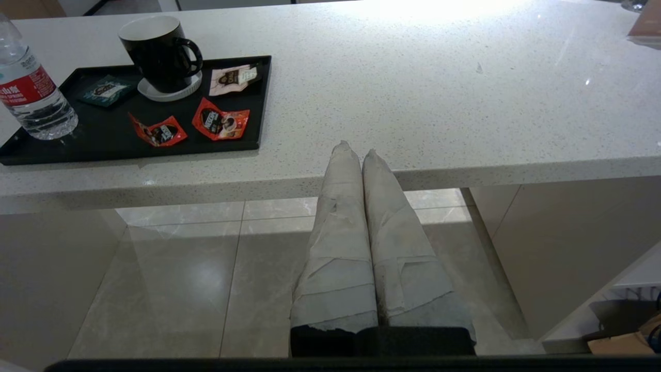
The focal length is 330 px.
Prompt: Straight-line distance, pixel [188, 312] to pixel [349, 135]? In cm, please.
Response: about 104.3cm

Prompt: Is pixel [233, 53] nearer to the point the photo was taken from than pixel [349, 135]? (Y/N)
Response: N

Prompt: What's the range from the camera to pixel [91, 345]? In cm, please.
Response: about 112.6cm

